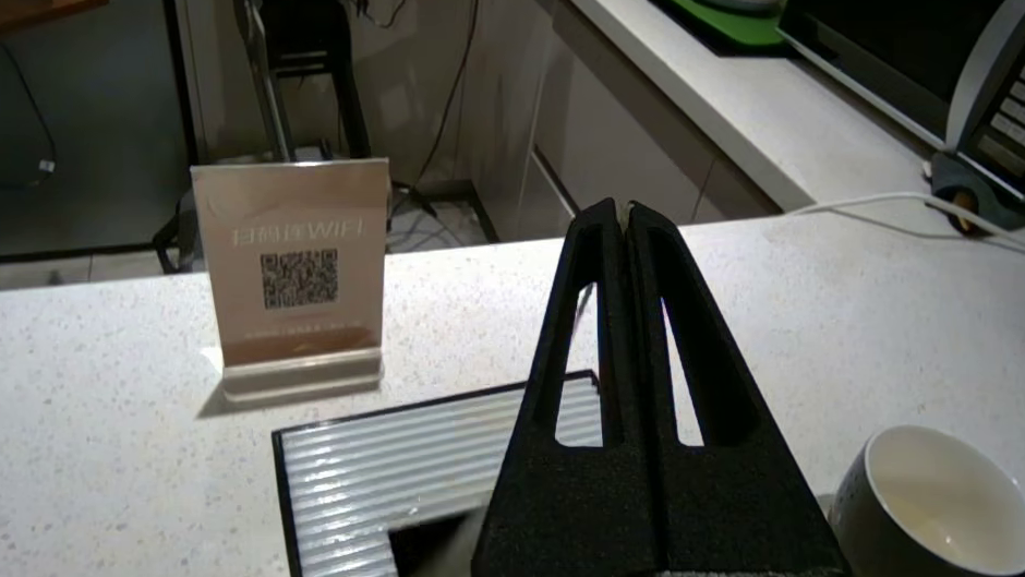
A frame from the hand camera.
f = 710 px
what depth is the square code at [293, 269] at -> Approximately 0.425 m.
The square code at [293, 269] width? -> My estimate is 0.044 m.
